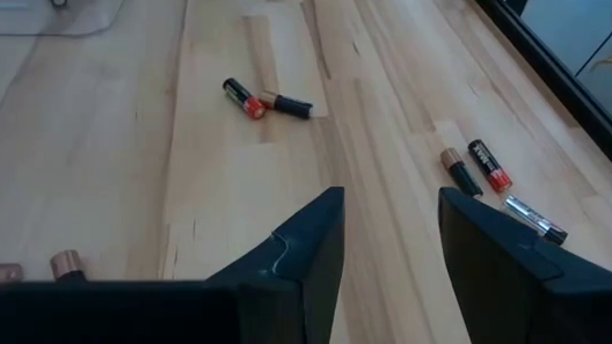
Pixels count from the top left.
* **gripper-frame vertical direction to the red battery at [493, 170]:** down
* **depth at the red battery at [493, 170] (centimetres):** 31.0
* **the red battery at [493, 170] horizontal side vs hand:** right
